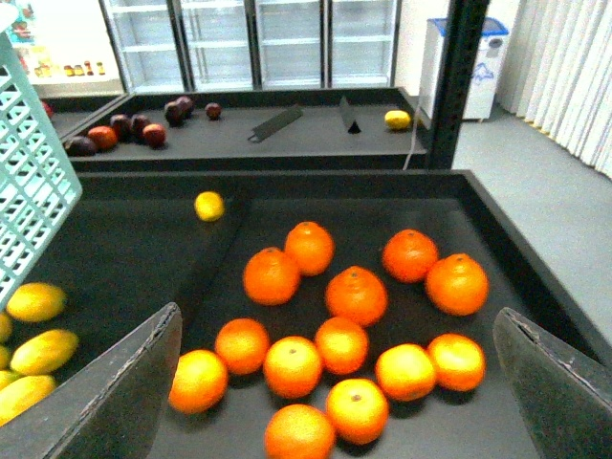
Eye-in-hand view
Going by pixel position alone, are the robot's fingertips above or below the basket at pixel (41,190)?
The robot's fingertips appear below the basket at pixel (41,190) in the photo.

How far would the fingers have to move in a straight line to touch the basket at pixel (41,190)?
Around 41.8 centimetres to the basket at pixel (41,190).

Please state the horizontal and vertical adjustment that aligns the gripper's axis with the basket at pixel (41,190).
Shift 28.8 centimetres left and 9.0 centimetres down.

